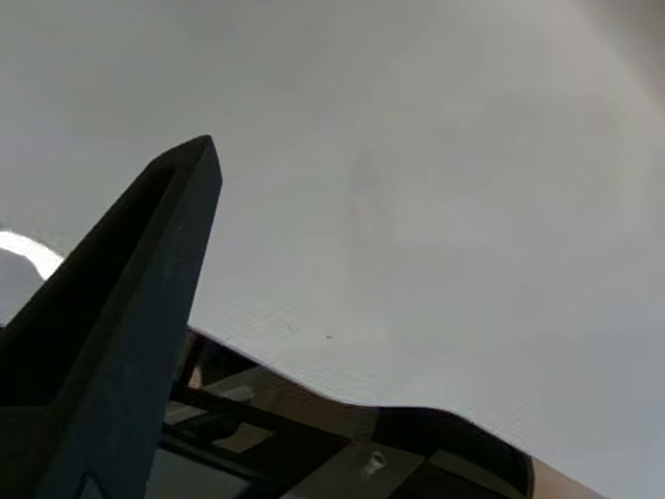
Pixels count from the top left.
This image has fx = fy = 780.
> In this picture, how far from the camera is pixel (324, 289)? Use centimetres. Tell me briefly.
30.5 cm.
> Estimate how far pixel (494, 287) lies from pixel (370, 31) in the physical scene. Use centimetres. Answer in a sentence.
They're about 12.5 cm apart.
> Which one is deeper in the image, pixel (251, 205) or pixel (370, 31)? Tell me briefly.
Probably pixel (251, 205).
